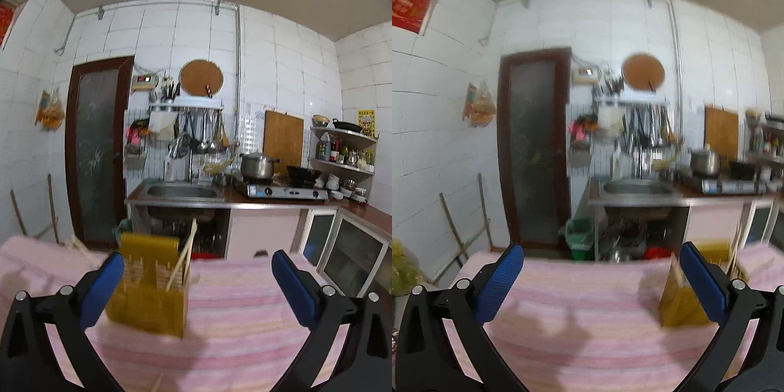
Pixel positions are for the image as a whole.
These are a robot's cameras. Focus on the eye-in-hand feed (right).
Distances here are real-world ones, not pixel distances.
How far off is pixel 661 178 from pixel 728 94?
3.811 ft

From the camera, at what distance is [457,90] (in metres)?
1.103

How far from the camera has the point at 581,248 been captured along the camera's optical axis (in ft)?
4.338

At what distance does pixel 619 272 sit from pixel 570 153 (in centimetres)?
121.9

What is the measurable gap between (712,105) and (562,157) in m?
1.471

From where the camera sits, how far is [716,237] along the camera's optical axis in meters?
1.162

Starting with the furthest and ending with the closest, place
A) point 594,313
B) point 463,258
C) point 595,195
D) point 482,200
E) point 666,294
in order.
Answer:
1. point 482,200
2. point 463,258
3. point 595,195
4. point 594,313
5. point 666,294

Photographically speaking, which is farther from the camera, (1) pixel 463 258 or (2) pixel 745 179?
(1) pixel 463 258

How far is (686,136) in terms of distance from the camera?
1.418 m

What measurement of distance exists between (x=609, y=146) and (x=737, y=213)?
1161 mm

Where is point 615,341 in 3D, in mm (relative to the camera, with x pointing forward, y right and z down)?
(279, 47, 275)

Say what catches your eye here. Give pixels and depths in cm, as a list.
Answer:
- green bin [580, 238]: 132.1 cm
- holder [677, 303]: 26.3 cm
- dark door [536, 149]: 155.5 cm

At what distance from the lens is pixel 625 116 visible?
136.7 centimetres

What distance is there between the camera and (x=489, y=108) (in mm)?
1373

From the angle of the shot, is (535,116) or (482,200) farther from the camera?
(482,200)

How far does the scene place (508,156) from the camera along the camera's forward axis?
62.01 inches

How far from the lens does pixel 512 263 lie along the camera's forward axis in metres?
0.097

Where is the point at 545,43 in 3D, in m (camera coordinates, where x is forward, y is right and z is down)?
(1.236, -0.397, -1.316)
